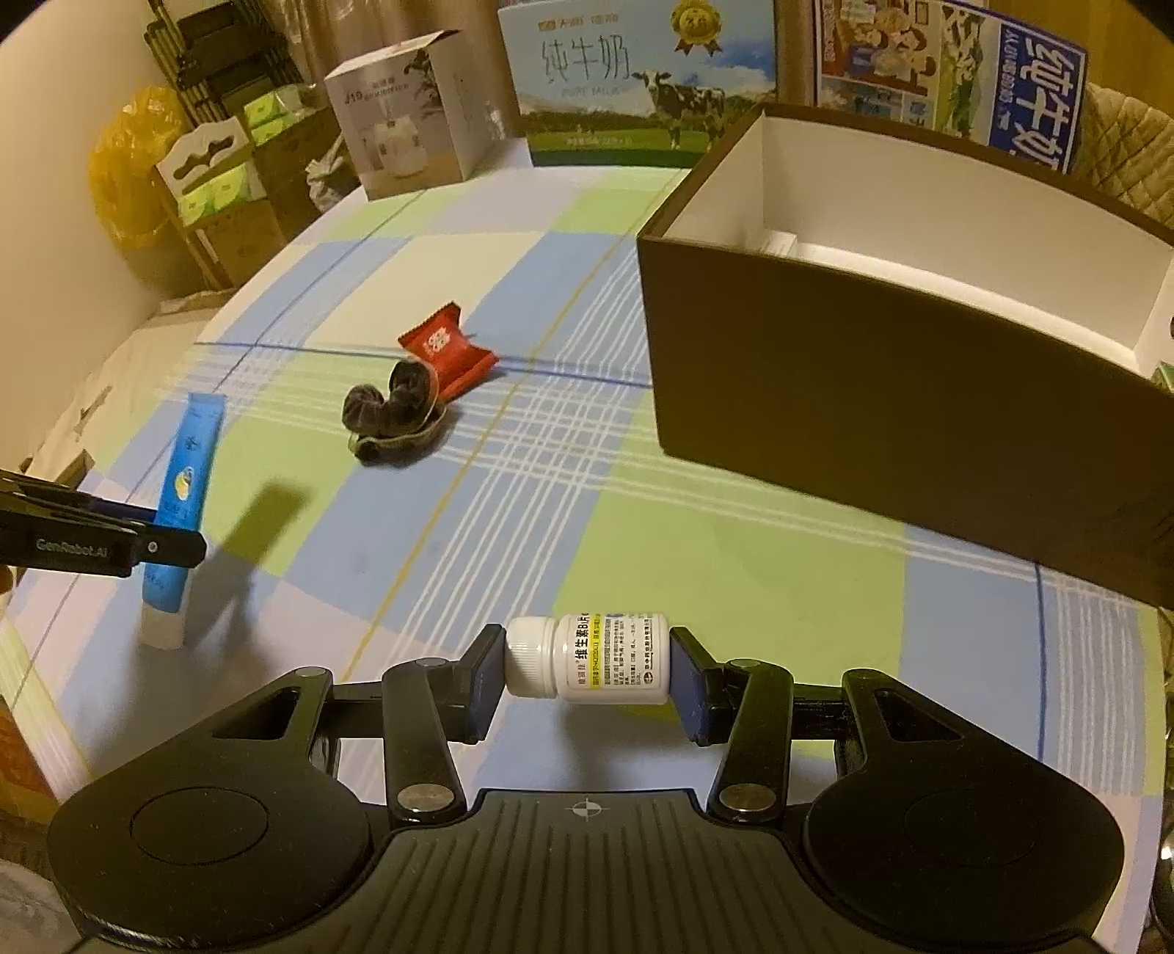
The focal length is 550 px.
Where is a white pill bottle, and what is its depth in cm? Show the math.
Location: (580, 657)
Edges: (587, 613), (587, 702)
Size in the image = 702 - 613 = 89 px
True size ≈ 2.3 cm
Depth = focal length * true size / size in the image = 550 * 2.3 / 89 = 14.2 cm
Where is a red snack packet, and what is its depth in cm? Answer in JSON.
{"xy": [438, 343], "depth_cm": 32.2}
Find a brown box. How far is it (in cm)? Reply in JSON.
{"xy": [890, 319], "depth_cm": 15.2}
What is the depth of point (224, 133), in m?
1.019
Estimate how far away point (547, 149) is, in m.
0.512
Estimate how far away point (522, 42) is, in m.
0.404
